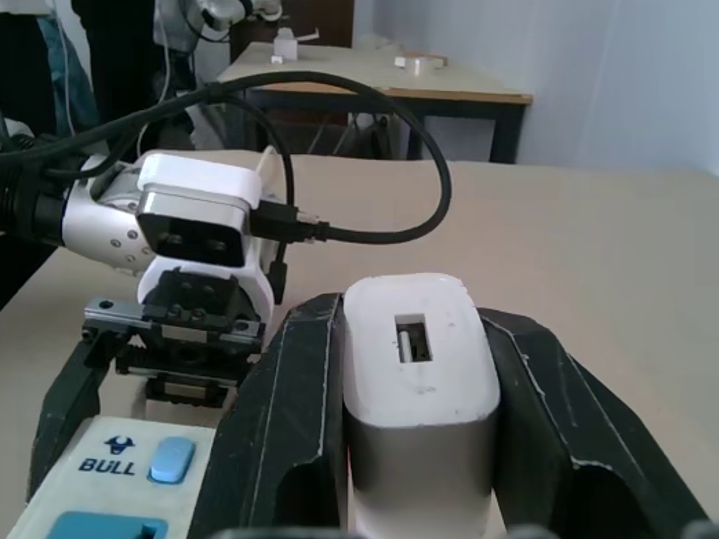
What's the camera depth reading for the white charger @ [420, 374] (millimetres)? about 78 mm
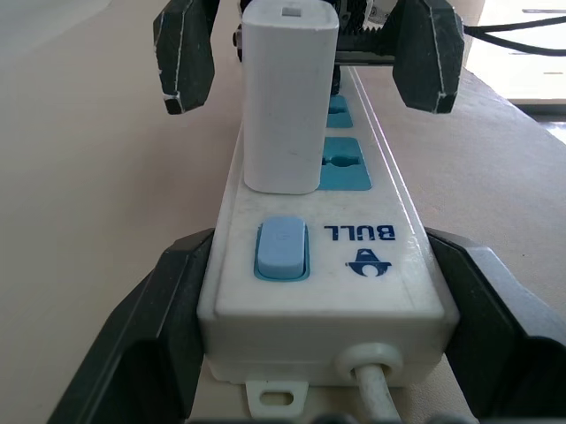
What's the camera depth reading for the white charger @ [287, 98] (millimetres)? about 87 mm
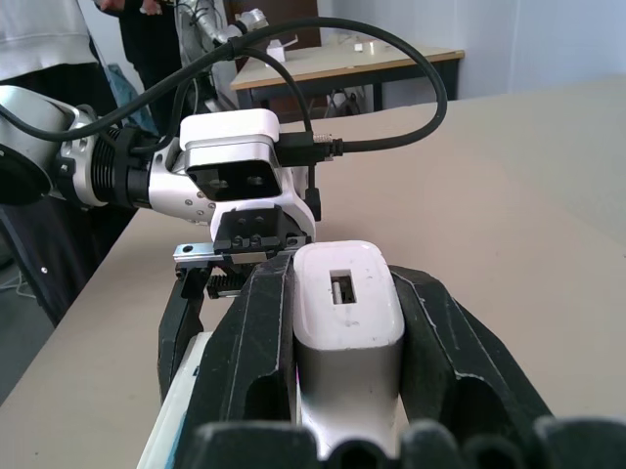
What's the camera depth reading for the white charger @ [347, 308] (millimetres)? about 79 mm
